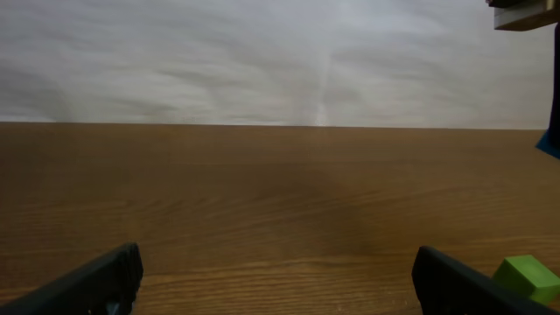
How close are the fingertips to the small blue block, distance-wise?
Answer: My estimate: 23.1 cm.
Would the gripper have to move left or right to meet the green cube?
Answer: Right!
How far must you still advance to be level with the green cube?
Answer: 9.4 cm from the fingertips.
